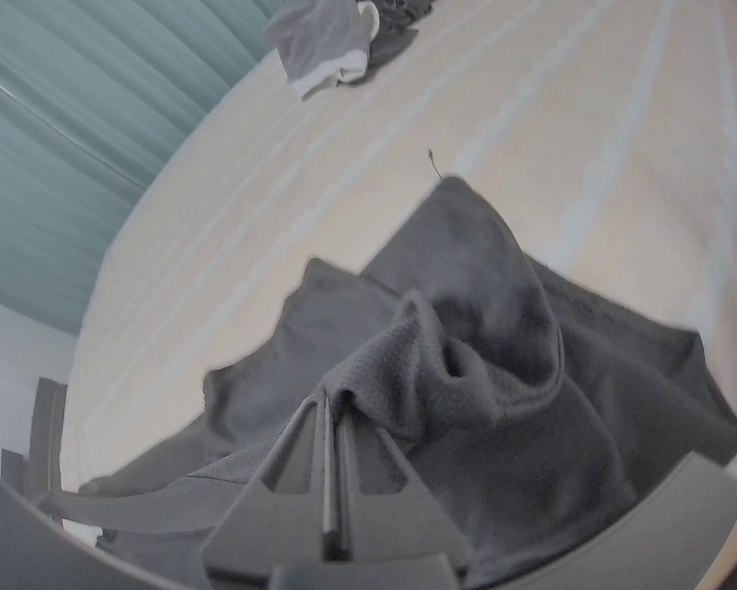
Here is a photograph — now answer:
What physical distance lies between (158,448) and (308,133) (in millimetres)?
375

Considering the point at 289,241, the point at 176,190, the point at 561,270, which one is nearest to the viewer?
the point at 561,270

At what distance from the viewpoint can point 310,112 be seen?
274 mm

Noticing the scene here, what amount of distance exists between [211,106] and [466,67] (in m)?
1.460

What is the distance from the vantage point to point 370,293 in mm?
145

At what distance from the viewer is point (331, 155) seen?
0.214 meters

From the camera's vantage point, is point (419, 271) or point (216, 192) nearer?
point (419, 271)

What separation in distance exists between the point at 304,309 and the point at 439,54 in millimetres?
288

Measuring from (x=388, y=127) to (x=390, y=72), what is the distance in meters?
0.111

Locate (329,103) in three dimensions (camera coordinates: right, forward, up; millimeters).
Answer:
(-41, 259, 231)

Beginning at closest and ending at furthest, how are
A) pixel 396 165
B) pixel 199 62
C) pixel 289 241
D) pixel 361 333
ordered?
1. pixel 361 333
2. pixel 396 165
3. pixel 289 241
4. pixel 199 62

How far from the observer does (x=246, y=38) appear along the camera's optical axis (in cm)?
81.9

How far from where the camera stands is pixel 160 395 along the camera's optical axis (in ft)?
0.704

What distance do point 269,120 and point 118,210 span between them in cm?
153.8

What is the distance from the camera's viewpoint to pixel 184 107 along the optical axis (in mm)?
906

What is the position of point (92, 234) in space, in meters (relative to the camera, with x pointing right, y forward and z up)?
(-1.734, 1.026, 0.333)

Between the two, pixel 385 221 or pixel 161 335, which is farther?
pixel 161 335

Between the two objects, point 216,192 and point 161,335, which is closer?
point 161,335

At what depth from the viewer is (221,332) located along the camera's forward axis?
0.651ft

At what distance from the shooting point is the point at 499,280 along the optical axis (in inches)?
4.53

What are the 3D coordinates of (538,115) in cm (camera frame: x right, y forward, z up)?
(11.8, 13.2, 11.2)

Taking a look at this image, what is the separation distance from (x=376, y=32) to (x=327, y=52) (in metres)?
0.070

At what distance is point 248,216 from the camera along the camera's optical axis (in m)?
0.247
